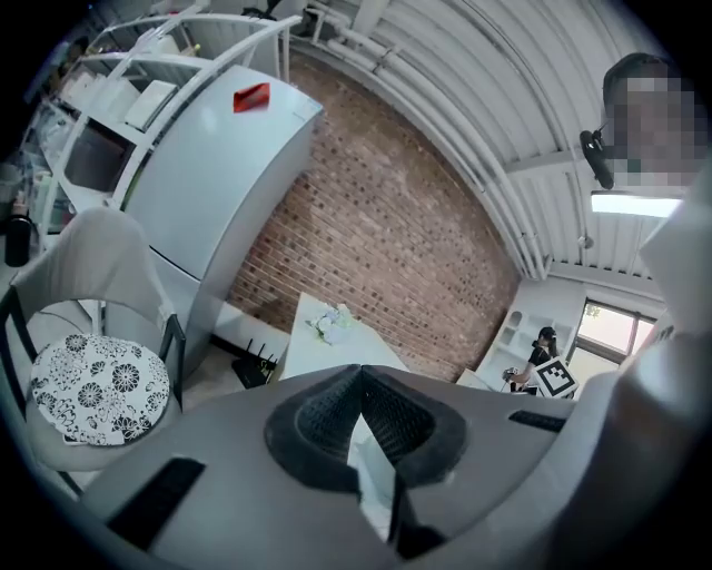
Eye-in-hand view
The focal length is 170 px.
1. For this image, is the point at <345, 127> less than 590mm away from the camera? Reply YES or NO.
NO.
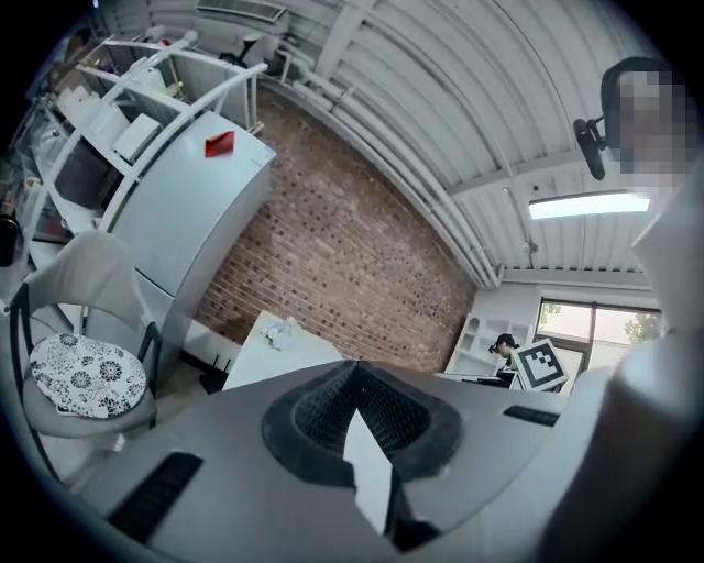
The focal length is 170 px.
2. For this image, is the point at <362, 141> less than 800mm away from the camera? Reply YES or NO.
NO.
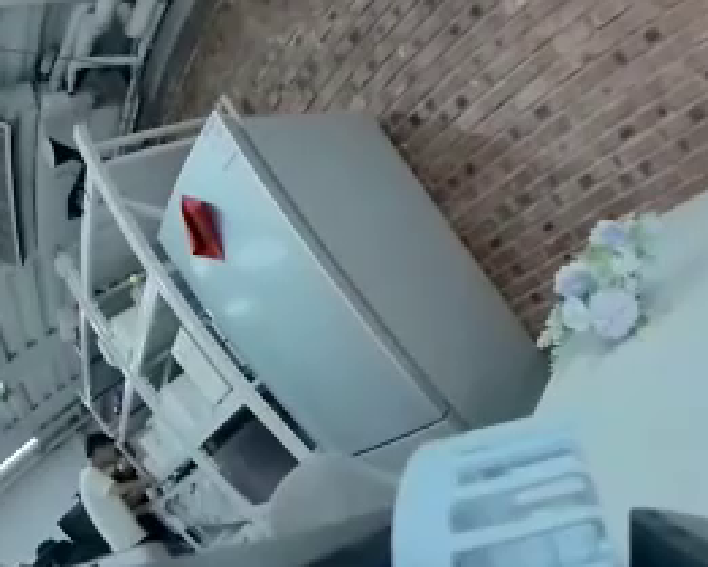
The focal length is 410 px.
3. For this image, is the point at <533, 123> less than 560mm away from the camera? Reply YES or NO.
NO.
